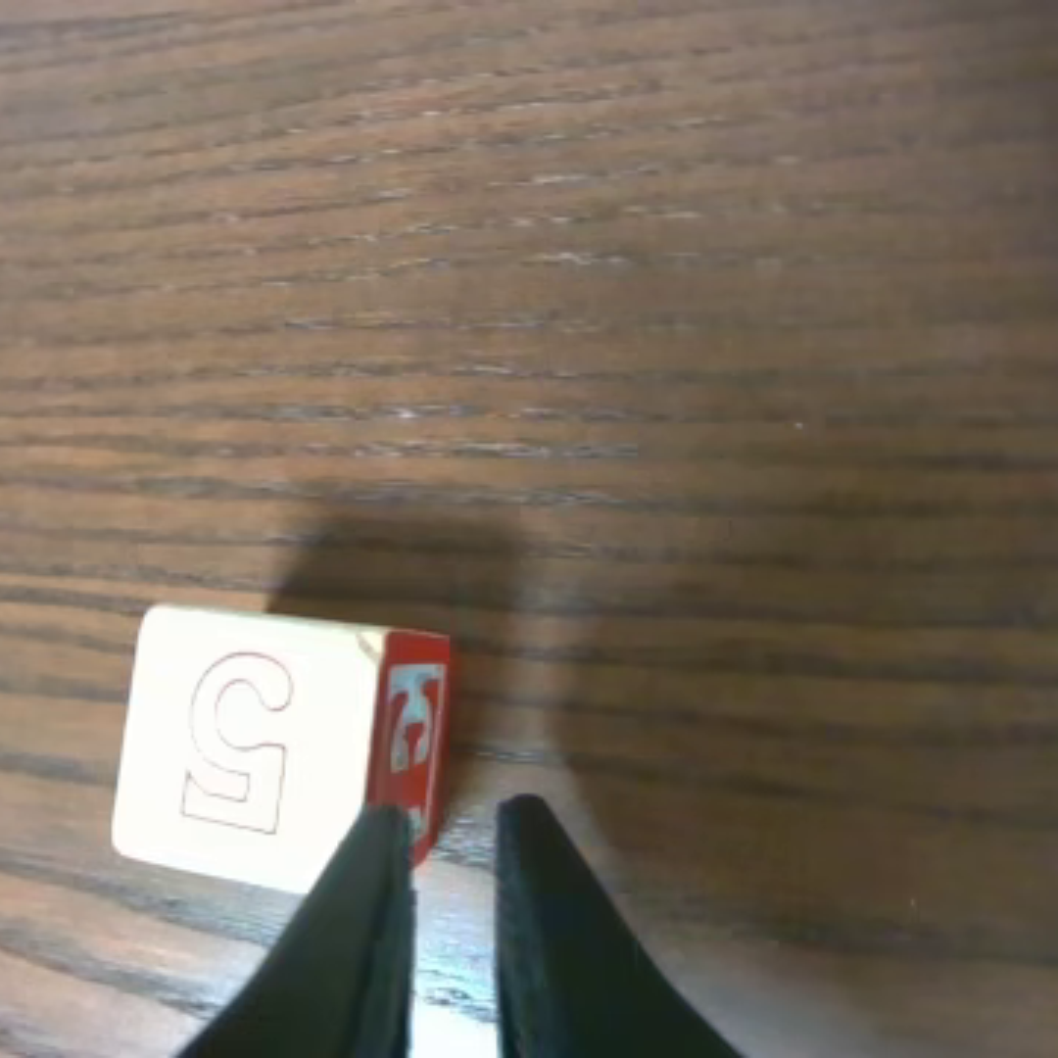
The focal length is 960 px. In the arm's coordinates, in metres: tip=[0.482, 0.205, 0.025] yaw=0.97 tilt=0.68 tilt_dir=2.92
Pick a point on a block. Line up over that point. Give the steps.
Block: at (289, 706)
Going straight down, the gripper lands at: (512, 835)
Gap right in the picture ≈ -0.017 m
Gap up in the picture ≈ 0.016 m
Picture right, in the arm's axes = (cos(yaw), sin(yaw)) = (cos(0.97), sin(0.97)) = (0.565, 0.825)
Picture up, in the arm's axes = (-sin(yaw), cos(yaw)) = (-0.825, 0.565)
Move = gap right × picture right + gap up × picture up = -0.017 × (0.565, 0.825) + 0.016 × (-0.825, 0.565) = (-0.023, -0.005) m
Target = tip + move = (0.482, 0.205) + (-0.023, -0.005) = (0.459, 0.200) m
Length of the move = √((-0.023)² + (-0.005)²) = 0.024 m
Lined up to begin with (within 0.02 m)? 0.024 ≥ 0.02, so no
